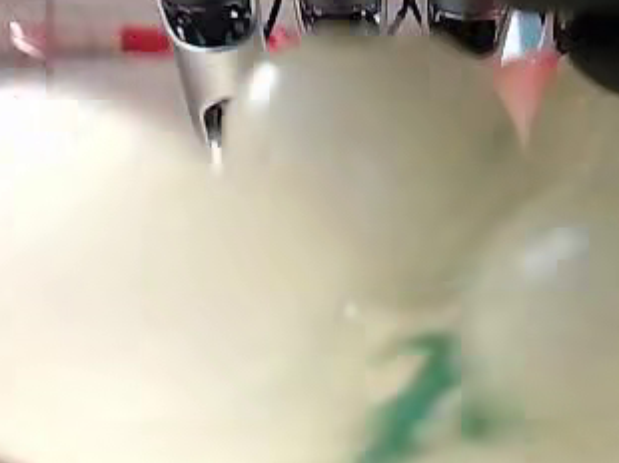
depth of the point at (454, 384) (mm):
101
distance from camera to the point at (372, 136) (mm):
102
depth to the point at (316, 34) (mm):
109
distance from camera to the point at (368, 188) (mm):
104
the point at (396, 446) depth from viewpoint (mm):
110
